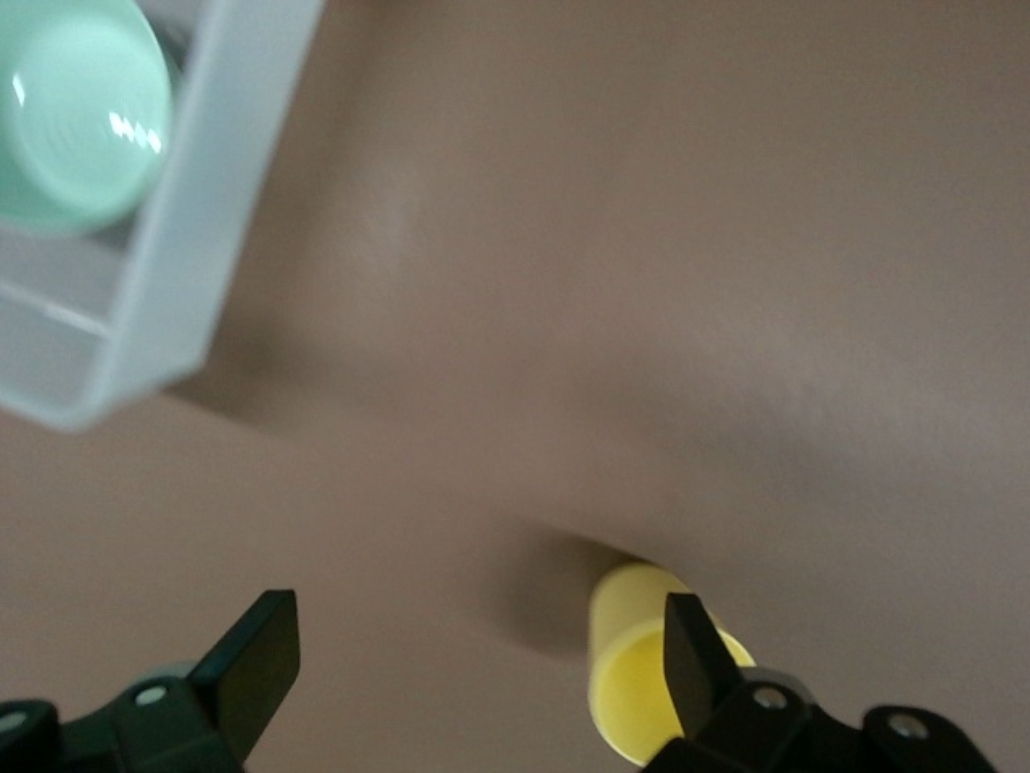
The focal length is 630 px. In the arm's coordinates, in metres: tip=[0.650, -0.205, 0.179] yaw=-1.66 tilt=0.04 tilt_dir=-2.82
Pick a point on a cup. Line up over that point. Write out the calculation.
Cup: pixel (84, 65)
Spot straight below the gripper: (496, 467)
Offset right in the picture ≈ -0.201 m
Offset up in the picture ≈ 0.211 m
Picture right, in the arm's axes = (cos(yaw), sin(yaw)) = (cos(-1.66), sin(-1.66)) = (-0.089, -0.996)
Picture up, in the arm's axes = (-sin(yaw), cos(yaw)) = (0.996, -0.089)
Move = offset right · picture right + offset up · picture up = -0.201 · (-0.089, -0.996) + 0.211 · (0.996, -0.089) = (0.228, 0.181) m
Target = tip + move = (0.650, -0.205) + (0.228, 0.181) = (0.878, -0.024) m
Distance to move = √(0.228² + 0.181²) = 0.291 m
Lined up already (within 0.02 m)? 0.291 ≥ 0.02, so no
